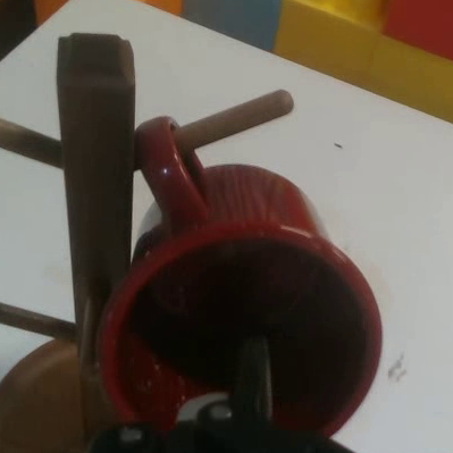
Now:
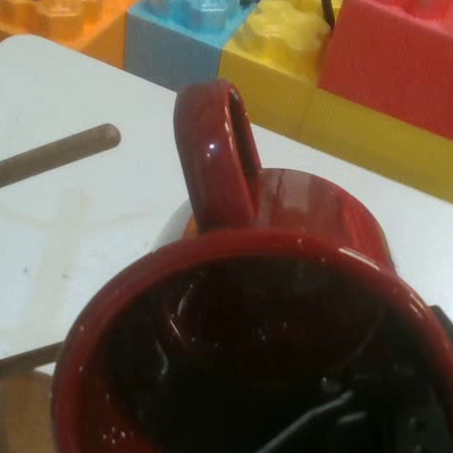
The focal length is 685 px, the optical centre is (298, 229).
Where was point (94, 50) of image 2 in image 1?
[156, 0]
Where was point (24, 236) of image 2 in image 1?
hidden
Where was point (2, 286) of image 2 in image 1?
hidden
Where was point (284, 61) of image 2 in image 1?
[346, 7]
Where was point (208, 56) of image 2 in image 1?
[268, 4]
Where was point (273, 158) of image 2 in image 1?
[348, 110]
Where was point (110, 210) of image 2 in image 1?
hidden
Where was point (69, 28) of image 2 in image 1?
out of view
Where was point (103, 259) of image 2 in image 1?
hidden
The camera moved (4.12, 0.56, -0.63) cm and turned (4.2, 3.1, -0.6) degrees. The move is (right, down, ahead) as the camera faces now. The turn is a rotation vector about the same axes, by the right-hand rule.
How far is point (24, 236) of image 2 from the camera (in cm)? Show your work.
In image 1: hidden, so can't triangulate
Depth by eye ≈ 58.5 cm
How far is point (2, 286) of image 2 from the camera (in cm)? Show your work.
In image 1: hidden, so can't triangulate
Depth by eye ≈ 54.7 cm
